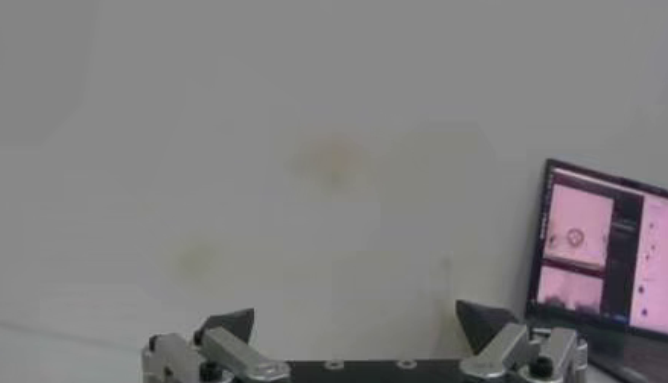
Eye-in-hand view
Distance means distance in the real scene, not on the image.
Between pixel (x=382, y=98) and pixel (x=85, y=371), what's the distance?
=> 54.3 centimeters
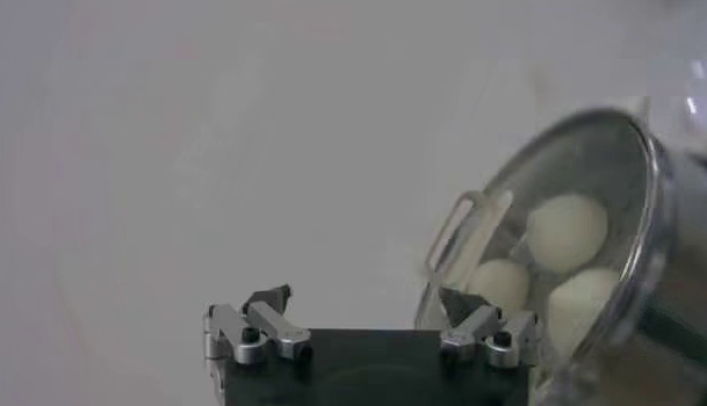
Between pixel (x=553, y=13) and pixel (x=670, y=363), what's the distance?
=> 67.3 centimeters
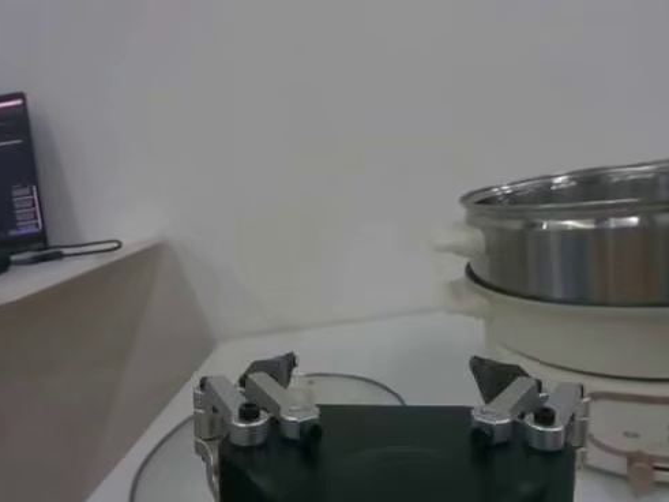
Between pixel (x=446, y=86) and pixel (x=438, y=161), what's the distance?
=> 11.7 centimeters
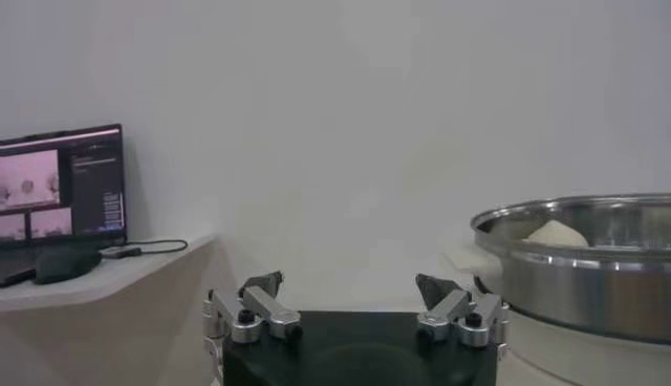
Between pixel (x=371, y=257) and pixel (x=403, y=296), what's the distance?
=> 10.7 centimeters
